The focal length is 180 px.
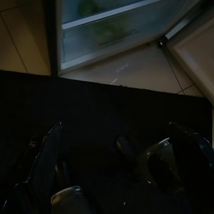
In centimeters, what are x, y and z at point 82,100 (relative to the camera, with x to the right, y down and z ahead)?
(-9.3, -2.5, 69.3)

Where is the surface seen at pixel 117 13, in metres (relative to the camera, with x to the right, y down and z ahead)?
(0.027, -0.239, 0.456)

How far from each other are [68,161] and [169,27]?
645mm

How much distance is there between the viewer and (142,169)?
17.41 inches

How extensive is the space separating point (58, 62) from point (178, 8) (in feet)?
1.43

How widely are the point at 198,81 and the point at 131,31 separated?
377 millimetres

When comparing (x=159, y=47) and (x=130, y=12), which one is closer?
(x=130, y=12)

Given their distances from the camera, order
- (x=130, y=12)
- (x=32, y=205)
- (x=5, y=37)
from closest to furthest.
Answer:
(x=32, y=205) < (x=130, y=12) < (x=5, y=37)

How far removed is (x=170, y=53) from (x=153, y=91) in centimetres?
20.0

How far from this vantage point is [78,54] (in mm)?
605

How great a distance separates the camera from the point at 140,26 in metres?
0.62

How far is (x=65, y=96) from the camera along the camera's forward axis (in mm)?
677

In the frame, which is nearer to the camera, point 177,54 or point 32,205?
point 32,205

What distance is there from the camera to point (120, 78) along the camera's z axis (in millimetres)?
752

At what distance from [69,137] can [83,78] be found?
23.0 cm

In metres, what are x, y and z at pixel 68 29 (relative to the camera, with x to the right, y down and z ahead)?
(-0.092, -0.185, 0.426)

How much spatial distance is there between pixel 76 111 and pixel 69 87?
0.313 feet

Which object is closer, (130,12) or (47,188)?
(47,188)

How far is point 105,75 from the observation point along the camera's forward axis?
28.97 inches

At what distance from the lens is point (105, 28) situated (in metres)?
0.51

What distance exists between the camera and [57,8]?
0.980ft

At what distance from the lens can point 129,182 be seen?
677 millimetres

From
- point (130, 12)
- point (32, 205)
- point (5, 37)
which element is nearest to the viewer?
point (32, 205)
